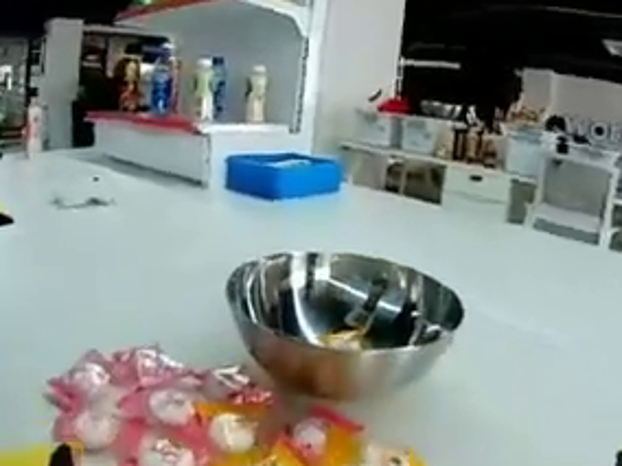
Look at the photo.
Q: camera to the spot at pixel (329, 99) distance pls
a. 209 cm
b. 307 cm
A: b
Q: At what distance from the camera does the spot at pixel (77, 303) appear?
a. 49 cm
b. 99 cm
A: a
Q: Estimate how far from the lens the spot at pixel (178, 316) is.
a. 19 cm
b. 31 cm
c. 50 cm
A: c
Q: I'd like the distance from the camera to the spot at pixel (579, 416).
a. 74 cm
b. 35 cm
c. 326 cm
d. 156 cm
A: b
Q: How far from the spot at pixel (77, 303) is the spot at pixel (579, 416)?
a. 55 cm
b. 27 cm
A: a
